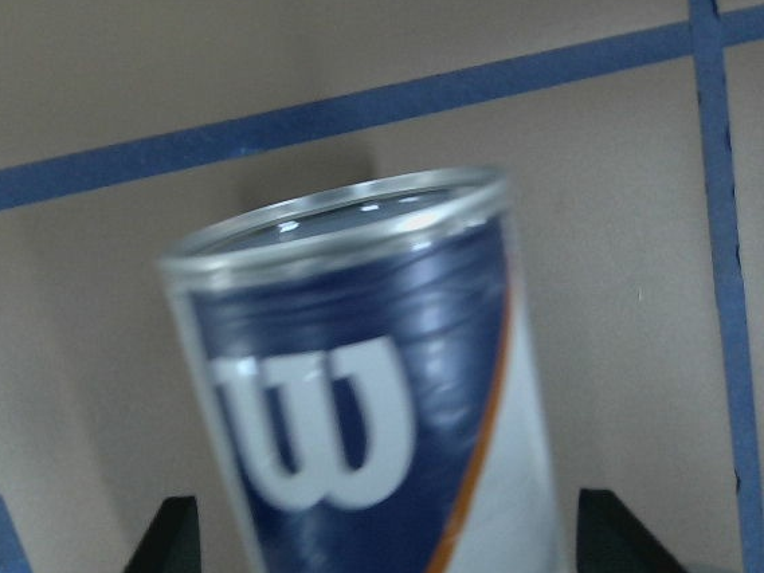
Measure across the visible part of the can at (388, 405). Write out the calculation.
True span ≈ 8.3 cm
Opposite edges: (211, 435), (535, 381)
Apparent span = √((535 - 211)² + (435 - 381)²) = 328 px
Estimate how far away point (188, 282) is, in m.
0.137
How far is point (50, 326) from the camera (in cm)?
16.7
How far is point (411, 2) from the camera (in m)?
0.168
